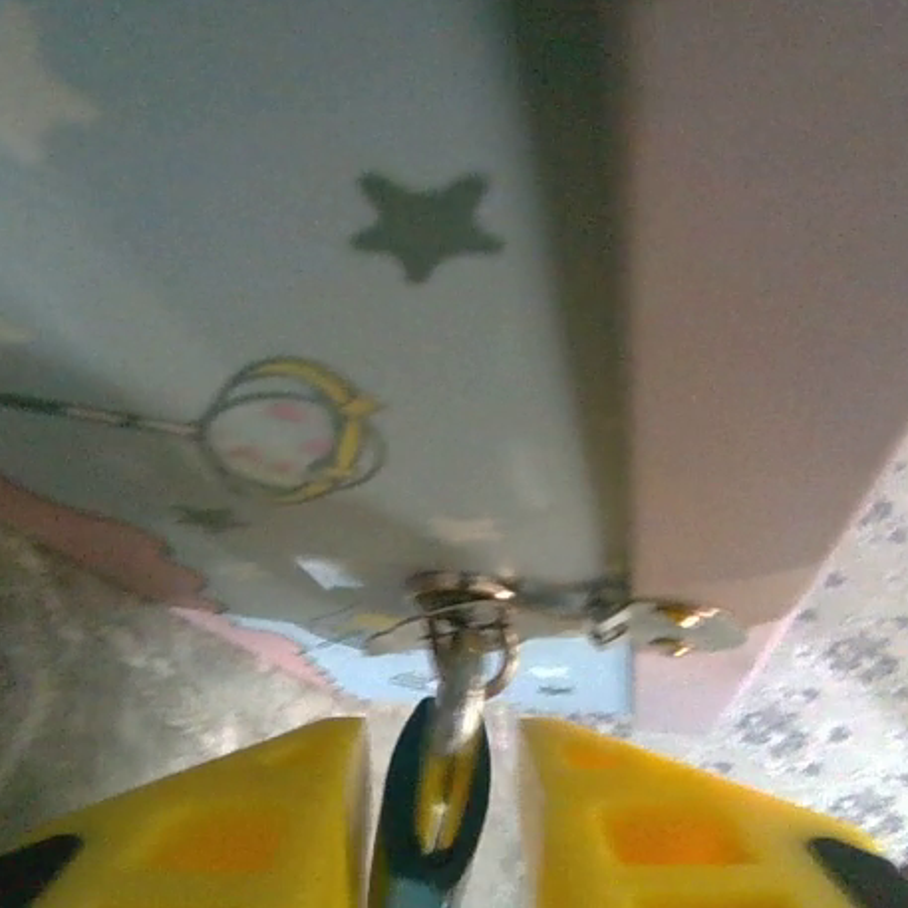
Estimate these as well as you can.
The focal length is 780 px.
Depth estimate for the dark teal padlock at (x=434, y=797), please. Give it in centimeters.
8.5 cm
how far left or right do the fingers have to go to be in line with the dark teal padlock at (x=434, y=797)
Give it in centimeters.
0.1 cm left
